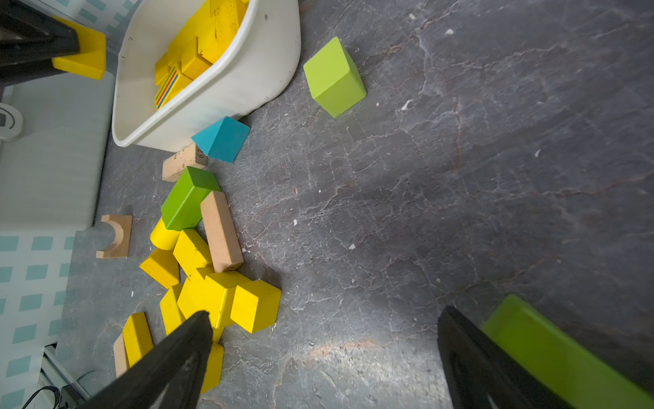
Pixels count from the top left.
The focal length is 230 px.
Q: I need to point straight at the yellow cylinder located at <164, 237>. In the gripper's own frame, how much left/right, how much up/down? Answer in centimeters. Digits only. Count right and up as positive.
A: [-17.2, -6.0]
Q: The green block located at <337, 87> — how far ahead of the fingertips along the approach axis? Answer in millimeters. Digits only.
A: 104
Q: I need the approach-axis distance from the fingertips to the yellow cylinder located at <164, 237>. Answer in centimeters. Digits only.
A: 14.1
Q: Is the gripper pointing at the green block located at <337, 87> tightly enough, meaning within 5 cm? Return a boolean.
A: False
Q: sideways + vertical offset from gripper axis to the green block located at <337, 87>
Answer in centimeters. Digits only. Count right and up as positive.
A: [0.9, 8.1]
